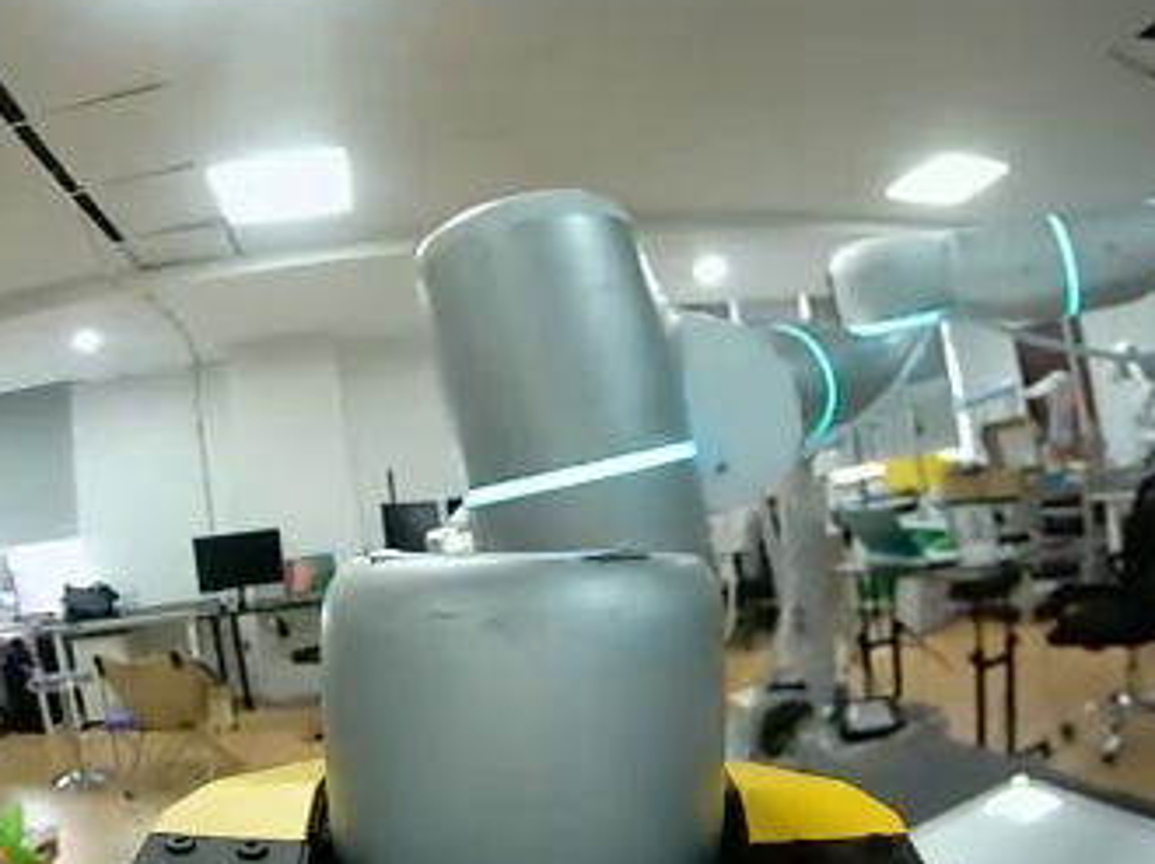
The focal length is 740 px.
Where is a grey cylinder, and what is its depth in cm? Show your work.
Pixel: (561, 376)
Edges: (449, 406), (672, 361)
Size in pixels = √((672 − 449)² + (406 − 361)²) = 227 px
True size ≈ 8.8 cm
Distance from the camera = focal length × true size ÷ size in pixels = 740 × 8.8 ÷ 227 = 28.7 cm
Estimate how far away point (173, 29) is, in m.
1.77
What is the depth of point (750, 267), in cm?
476.8
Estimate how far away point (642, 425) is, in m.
0.27
